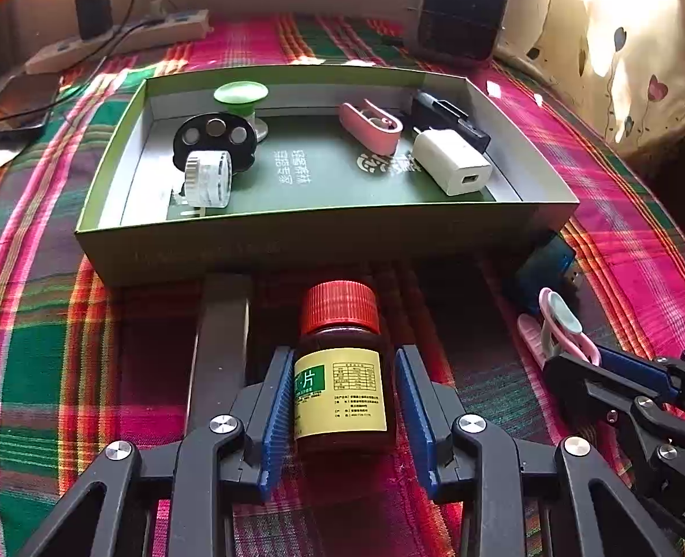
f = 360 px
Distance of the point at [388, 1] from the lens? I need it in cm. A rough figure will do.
44 centimetres.
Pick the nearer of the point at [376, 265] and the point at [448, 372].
The point at [448, 372].
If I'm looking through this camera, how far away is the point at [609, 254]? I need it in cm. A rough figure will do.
20 centimetres.
